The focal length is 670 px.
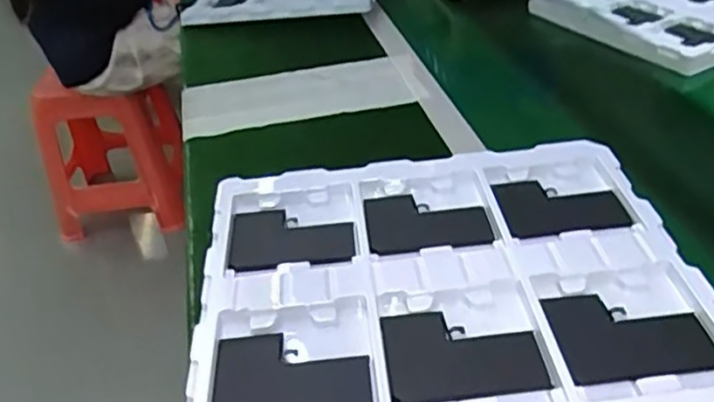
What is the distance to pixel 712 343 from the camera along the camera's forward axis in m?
0.380

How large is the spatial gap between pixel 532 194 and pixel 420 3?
77.5 cm

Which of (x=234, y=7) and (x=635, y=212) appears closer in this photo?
(x=635, y=212)

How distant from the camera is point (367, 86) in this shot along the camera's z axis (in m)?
0.926

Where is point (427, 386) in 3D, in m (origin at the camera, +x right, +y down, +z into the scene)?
(0.040, 0.104, 0.374)

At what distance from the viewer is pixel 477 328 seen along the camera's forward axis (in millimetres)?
405

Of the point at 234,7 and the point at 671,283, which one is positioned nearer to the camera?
the point at 671,283

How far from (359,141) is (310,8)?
37.4 cm

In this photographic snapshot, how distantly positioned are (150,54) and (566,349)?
4.559ft

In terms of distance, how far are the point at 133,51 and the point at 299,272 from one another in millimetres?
1322

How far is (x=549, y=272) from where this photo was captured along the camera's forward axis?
0.432 metres

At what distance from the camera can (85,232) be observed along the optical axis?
1934 millimetres

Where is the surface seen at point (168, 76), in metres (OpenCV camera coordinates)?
(-0.461, -0.303, 1.639)

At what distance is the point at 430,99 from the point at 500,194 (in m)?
0.383

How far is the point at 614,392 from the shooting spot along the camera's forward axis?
0.356 m

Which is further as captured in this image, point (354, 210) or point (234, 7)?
point (234, 7)

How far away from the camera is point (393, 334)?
1.343 feet

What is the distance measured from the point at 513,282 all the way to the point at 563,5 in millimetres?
799

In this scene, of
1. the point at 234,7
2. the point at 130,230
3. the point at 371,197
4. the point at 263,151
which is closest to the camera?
the point at 371,197

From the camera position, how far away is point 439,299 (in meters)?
0.422

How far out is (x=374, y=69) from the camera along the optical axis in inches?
38.52

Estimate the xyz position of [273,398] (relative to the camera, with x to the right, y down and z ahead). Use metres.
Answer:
(-0.046, 0.109, 0.372)

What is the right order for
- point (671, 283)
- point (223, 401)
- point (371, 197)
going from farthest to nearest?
point (371, 197) → point (671, 283) → point (223, 401)
